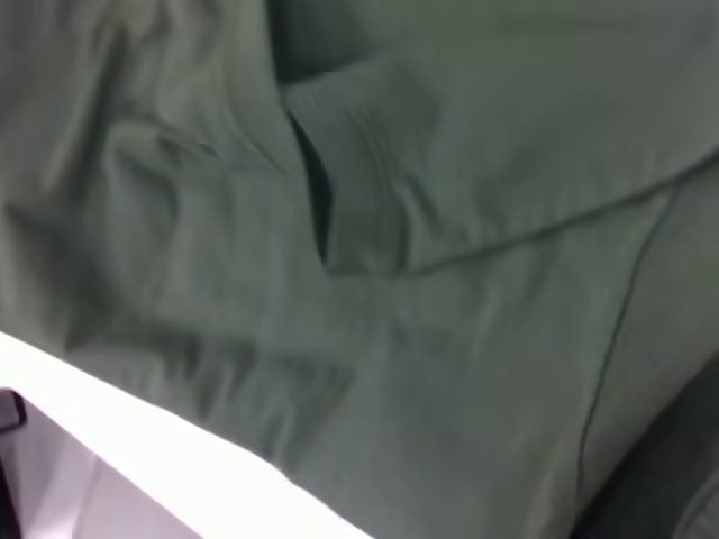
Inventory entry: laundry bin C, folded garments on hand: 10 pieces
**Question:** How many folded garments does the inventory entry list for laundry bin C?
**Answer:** The entry lists 10 pieces for laundry bin C.

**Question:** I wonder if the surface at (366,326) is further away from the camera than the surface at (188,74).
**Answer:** Nope.

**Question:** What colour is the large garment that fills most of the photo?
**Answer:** Dark greyish green

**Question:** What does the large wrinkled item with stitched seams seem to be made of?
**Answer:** It seems to be made of soft woven or knitted fabric.

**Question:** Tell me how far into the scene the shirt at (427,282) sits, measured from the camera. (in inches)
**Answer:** Approx. 11.5 inches.

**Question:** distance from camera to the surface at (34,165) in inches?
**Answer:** Approx. 17.1 inches.

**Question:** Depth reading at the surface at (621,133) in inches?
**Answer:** Approx. 9.8 inches.

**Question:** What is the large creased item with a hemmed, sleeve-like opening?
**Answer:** It looks like a piece of clothing, probably a shirt.

